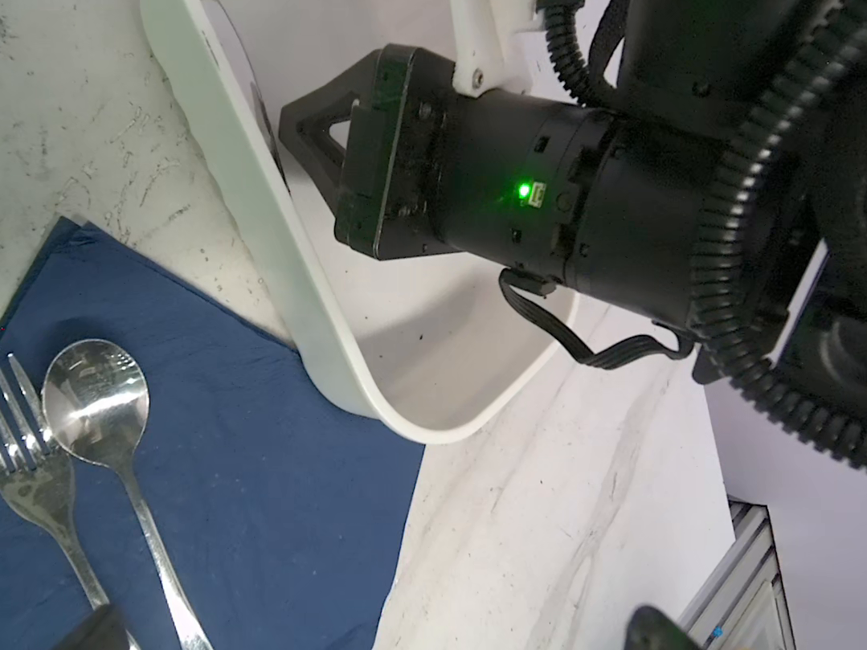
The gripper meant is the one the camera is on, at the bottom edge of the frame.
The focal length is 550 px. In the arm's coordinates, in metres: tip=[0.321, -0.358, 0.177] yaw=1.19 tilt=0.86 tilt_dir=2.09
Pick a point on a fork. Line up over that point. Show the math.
Fork: pixel (37, 491)
Where the gripper would land: (151, 525)
Gap right in the picture ≈ -0.040 m
Gap up in the picture ≈ 0.015 m
Picture right, in the arm's axes = (cos(yaw), sin(yaw)) = (cos(1.19), sin(1.19)) = (0.372, 0.928)
Picture up, in the arm's axes = (-sin(yaw), cos(yaw)) = (-0.928, 0.372)
Move = gap right × picture right + gap up × picture up = -0.040 × (0.372, 0.928) + 0.015 × (-0.928, 0.372) = (-0.029, -0.032) m
Target = tip + move = (0.321, -0.358) + (-0.029, -0.032) = (0.292, -0.390) m
Distance to move = √((-0.029)² + (-0.032)²) = 0.043 m
Already lined up (within 0.02 m)? 0.043 ≥ 0.02, so no
